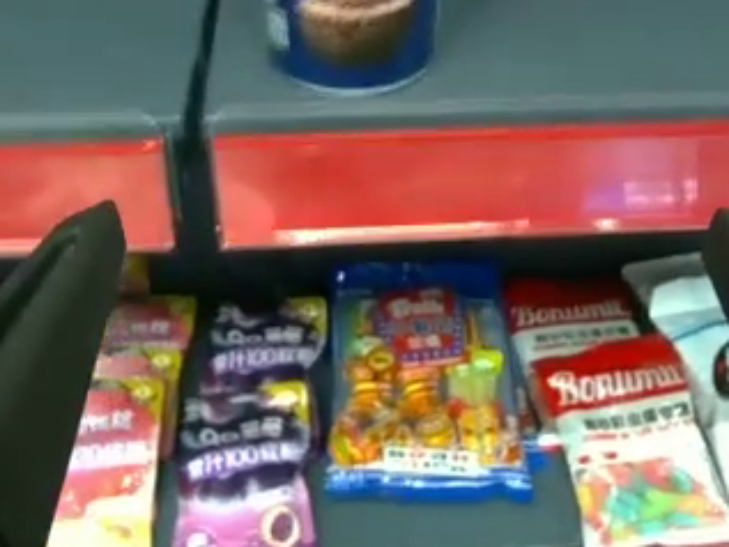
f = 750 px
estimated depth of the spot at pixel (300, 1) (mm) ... 258
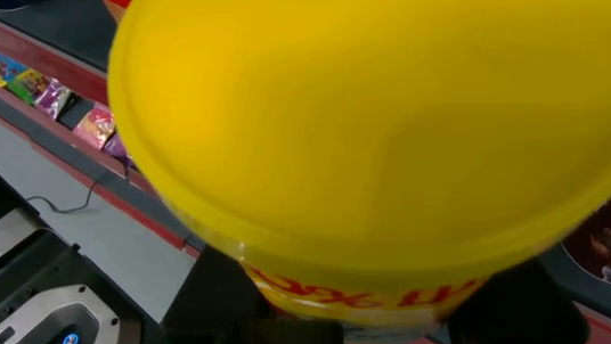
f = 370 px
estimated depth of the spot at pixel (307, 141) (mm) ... 52
